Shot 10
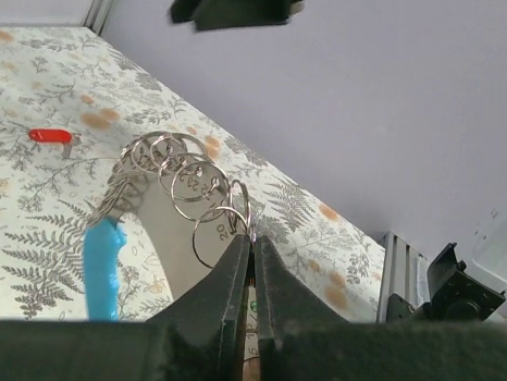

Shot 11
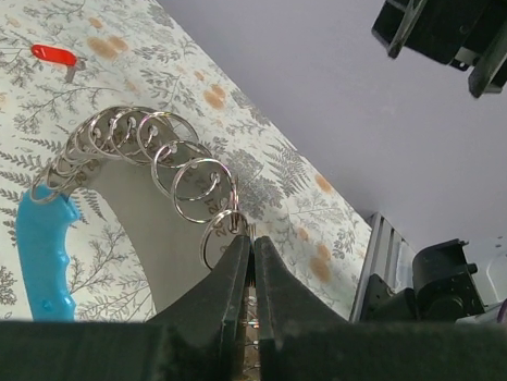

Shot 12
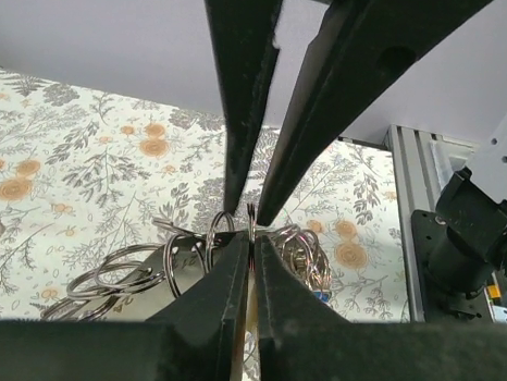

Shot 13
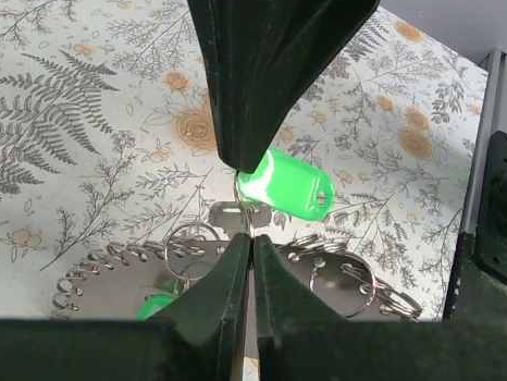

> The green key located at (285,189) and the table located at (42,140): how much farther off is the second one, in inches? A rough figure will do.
I'd say 5 inches.
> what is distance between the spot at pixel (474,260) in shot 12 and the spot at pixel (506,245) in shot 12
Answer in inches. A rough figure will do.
It's about 2 inches.
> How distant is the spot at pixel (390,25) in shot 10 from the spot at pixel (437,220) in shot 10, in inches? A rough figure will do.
approx 14 inches
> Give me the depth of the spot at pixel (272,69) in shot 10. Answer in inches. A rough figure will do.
About 32 inches.
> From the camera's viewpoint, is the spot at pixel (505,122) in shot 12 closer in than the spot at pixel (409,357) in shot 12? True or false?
false
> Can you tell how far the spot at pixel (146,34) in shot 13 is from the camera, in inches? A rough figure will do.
I'd say 15 inches.
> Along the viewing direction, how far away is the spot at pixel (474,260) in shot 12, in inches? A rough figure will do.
Roughly 17 inches from the viewpoint.
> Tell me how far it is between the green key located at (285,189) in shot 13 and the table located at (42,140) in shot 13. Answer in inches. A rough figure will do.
8 inches
